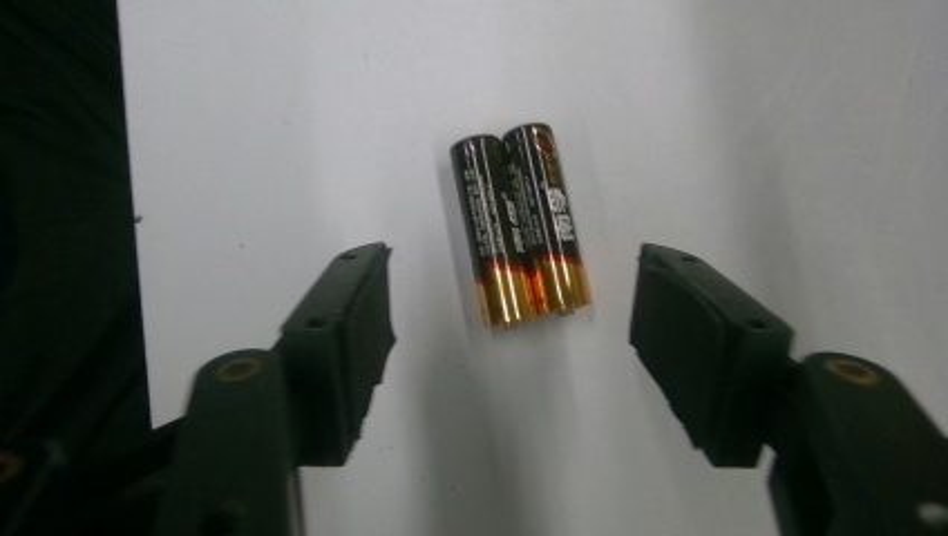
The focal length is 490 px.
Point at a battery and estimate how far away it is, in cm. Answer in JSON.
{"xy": [479, 155], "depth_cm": 12.5}
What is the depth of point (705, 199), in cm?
13.7
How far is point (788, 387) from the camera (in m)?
0.07
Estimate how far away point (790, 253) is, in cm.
13.5
